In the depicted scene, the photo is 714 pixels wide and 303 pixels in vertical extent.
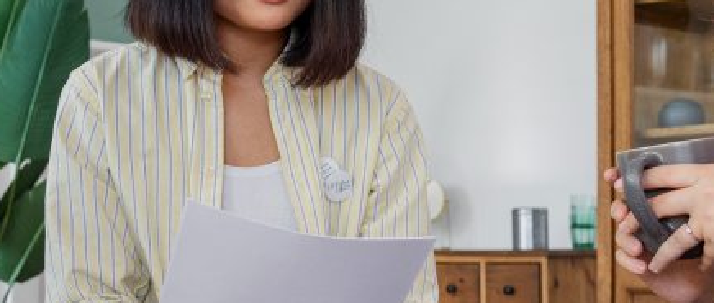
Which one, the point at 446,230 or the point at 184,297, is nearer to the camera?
the point at 184,297

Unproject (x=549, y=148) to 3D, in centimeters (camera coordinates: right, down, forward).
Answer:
(64, -1, 461)

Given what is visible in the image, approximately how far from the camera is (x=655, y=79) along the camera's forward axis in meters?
3.66

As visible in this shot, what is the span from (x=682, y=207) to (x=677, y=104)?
2.53 m

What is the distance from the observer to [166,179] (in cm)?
158

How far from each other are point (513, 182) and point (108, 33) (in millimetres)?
1571

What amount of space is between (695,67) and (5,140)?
70.9 inches

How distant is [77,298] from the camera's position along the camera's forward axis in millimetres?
1531

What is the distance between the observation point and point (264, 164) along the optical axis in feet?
5.41

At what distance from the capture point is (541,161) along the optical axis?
4.63 m

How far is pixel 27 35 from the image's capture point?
3.40 m

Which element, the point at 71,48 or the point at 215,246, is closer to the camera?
the point at 215,246

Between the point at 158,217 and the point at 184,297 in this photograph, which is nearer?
the point at 184,297

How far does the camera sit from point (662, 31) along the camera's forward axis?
144 inches

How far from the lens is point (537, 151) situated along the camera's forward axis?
15.3 feet

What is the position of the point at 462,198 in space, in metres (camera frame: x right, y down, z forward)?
(0.38, 0.17, 4.90)

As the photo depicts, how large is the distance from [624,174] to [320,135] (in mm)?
536

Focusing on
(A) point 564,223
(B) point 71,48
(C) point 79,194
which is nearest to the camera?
(C) point 79,194

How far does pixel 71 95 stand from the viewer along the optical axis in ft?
5.24

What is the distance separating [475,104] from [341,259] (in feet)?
12.0

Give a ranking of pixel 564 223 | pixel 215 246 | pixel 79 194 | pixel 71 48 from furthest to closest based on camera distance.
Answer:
pixel 564 223
pixel 71 48
pixel 79 194
pixel 215 246

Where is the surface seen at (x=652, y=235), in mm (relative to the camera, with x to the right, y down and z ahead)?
(257, 73, 1203)

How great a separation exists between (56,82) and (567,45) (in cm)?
188
